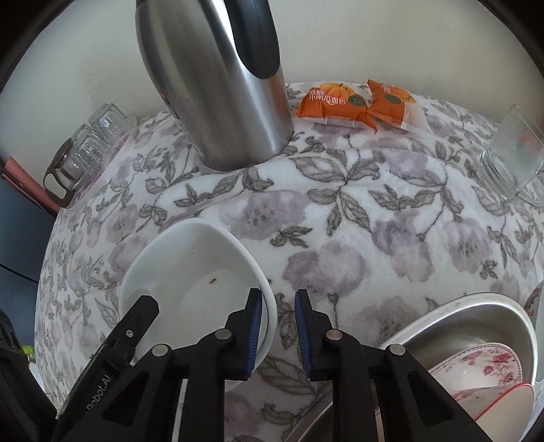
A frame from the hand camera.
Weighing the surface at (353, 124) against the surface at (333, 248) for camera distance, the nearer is the surface at (333, 248).
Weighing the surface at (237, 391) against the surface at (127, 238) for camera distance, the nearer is the surface at (237, 391).
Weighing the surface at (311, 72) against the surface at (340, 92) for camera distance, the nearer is the surface at (340, 92).
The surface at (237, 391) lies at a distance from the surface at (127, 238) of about 20.4 cm.
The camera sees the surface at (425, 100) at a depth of 22.6 cm.
